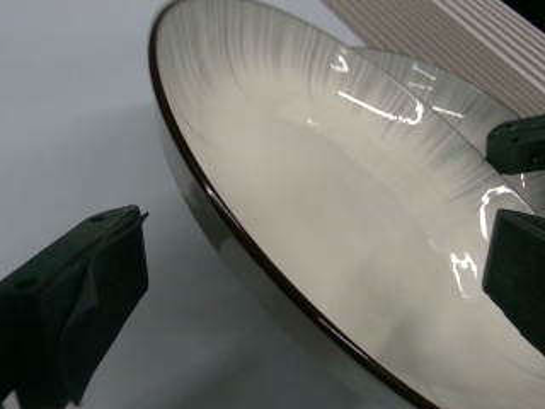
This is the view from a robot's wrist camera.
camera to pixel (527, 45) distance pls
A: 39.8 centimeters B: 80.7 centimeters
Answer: A: 39.8 centimeters
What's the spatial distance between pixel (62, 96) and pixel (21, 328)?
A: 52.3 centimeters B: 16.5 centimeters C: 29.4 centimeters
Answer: B: 16.5 centimeters
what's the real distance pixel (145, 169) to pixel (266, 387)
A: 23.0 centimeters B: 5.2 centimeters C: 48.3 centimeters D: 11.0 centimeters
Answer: D: 11.0 centimeters
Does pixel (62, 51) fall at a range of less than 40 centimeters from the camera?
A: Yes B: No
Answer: A: Yes
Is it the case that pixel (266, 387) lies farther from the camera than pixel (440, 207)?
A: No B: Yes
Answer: A: No
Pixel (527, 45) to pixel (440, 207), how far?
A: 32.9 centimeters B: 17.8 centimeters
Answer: A: 32.9 centimeters
